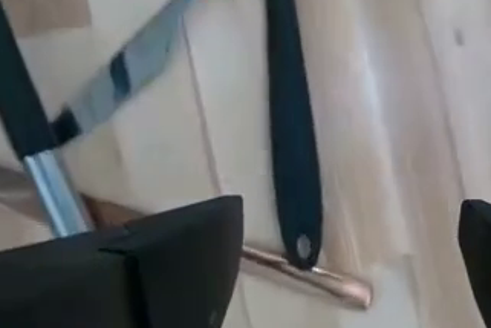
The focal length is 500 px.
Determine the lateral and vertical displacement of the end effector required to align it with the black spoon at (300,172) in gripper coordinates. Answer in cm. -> It's 1.3 centimetres left and 4.8 centimetres down in the gripper's frame.
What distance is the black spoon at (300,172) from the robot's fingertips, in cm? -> 13.6 centimetres, roughly.
